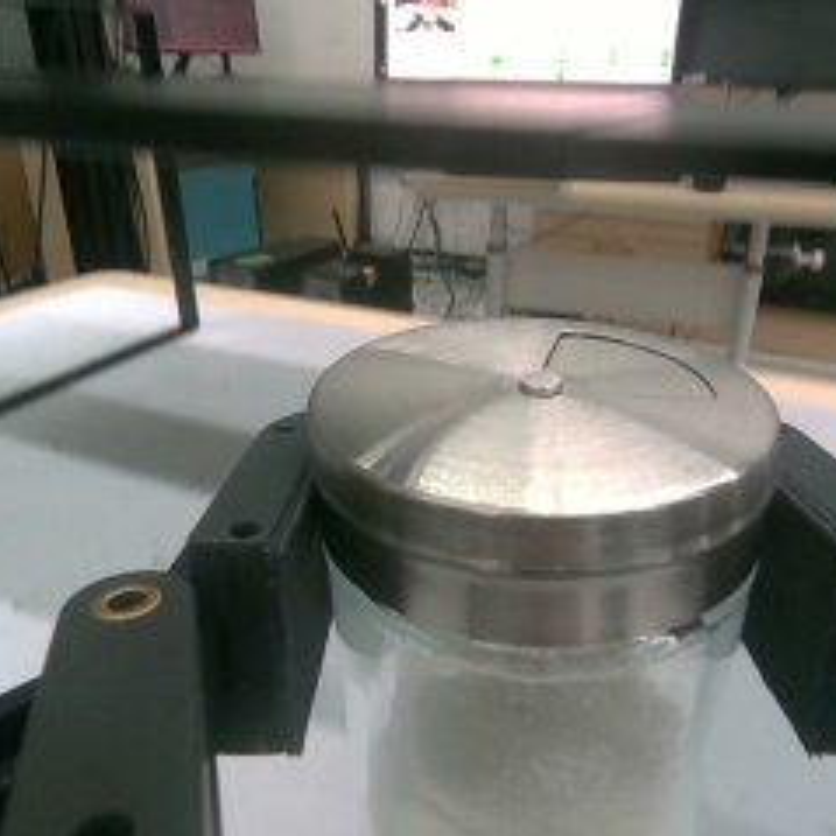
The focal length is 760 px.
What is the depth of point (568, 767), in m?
0.078
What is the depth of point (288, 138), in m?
0.227
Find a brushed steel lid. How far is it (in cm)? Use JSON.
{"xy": [547, 449], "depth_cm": 7.6}
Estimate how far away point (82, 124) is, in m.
0.255
